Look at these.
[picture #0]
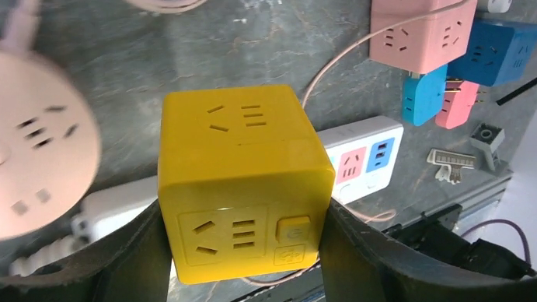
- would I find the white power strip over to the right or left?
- left
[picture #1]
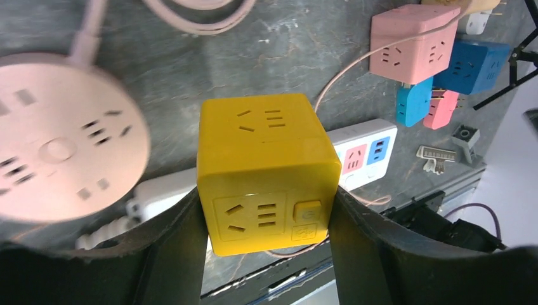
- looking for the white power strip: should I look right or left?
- left
